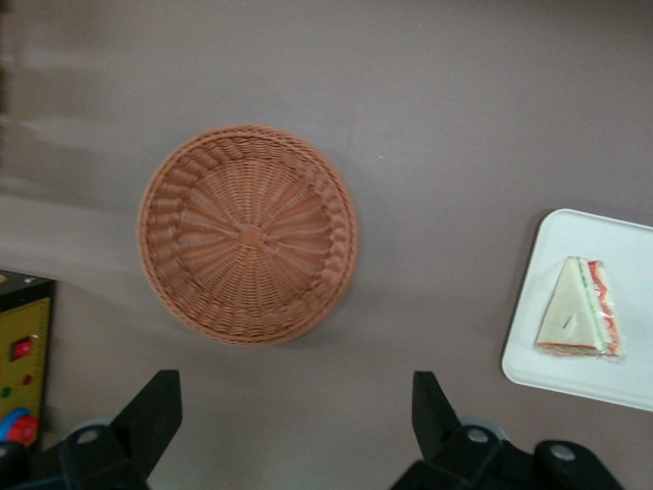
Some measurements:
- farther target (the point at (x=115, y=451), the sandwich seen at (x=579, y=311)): the sandwich seen at (x=579, y=311)
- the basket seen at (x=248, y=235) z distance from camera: 56.4 cm
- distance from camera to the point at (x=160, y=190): 52.3 cm
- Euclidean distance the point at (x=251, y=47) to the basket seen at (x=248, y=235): 25.9 cm
